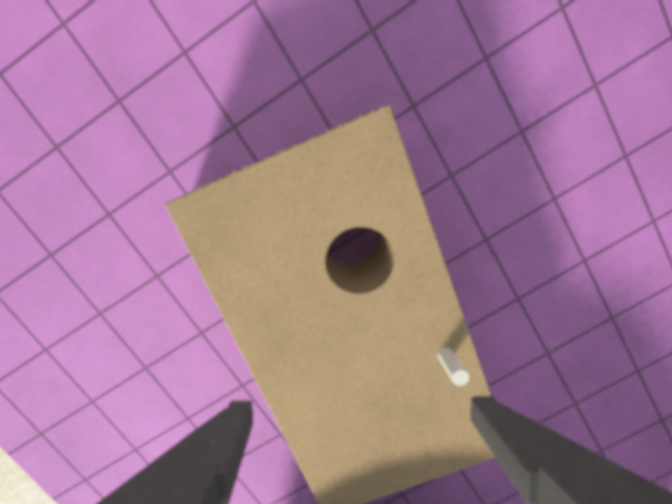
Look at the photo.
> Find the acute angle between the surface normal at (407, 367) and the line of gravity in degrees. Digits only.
0
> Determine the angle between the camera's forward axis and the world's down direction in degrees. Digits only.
14
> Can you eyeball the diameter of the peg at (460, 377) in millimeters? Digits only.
6
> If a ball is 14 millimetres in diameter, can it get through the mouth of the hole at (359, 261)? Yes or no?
Yes.
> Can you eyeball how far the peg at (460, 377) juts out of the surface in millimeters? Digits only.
20
